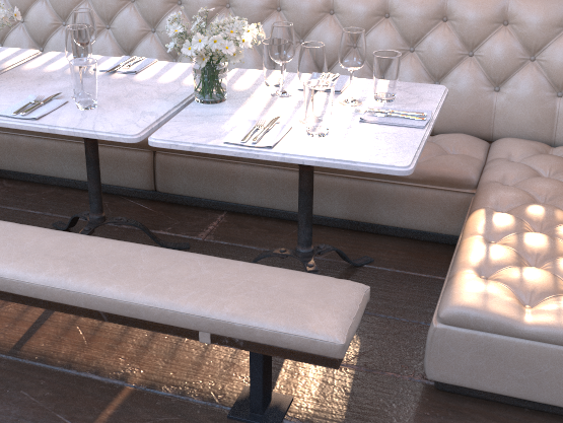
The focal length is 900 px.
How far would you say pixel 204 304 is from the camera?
235cm

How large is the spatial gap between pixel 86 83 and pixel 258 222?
3.58ft

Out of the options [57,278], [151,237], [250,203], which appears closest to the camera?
[57,278]

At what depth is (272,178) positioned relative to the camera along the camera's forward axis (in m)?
3.62

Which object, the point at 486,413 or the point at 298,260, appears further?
the point at 298,260

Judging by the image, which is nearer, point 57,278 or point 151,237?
point 57,278

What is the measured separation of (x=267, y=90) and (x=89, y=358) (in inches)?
42.7

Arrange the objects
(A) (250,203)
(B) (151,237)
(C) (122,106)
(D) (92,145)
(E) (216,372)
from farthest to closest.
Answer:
(A) (250,203) > (B) (151,237) > (D) (92,145) > (C) (122,106) > (E) (216,372)

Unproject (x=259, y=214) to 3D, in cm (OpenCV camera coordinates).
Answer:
(-9, 1, 374)

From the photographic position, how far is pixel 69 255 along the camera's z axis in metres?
2.57

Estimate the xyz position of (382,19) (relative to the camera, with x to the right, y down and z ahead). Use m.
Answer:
(0.43, -0.81, 3.83)

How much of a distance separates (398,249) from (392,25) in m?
0.98

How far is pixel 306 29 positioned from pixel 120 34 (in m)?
0.90

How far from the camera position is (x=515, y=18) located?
3660 millimetres

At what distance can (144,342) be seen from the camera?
2.88m

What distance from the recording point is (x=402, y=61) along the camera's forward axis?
3.81 meters

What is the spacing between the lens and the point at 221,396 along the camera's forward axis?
8.66 ft

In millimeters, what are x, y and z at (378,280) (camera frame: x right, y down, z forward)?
(347, 247, 3277)

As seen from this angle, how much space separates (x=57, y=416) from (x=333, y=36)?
2073 mm

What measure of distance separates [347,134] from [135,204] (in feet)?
4.64

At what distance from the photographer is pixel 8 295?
2.52m

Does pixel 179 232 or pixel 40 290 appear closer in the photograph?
pixel 40 290

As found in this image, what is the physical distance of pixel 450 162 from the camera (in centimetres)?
345
